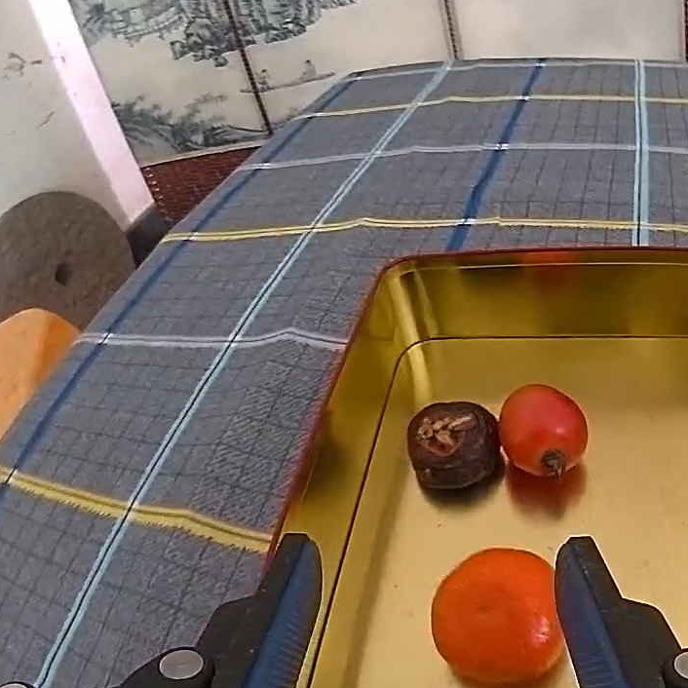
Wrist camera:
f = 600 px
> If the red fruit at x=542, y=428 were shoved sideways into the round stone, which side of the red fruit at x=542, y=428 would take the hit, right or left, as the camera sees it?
Left
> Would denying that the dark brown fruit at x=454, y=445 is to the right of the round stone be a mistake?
Yes
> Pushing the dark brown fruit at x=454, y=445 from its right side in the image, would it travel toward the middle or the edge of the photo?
The middle
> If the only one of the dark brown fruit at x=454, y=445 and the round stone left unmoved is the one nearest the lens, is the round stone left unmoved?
No
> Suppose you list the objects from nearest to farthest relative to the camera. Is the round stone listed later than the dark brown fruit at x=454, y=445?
Yes
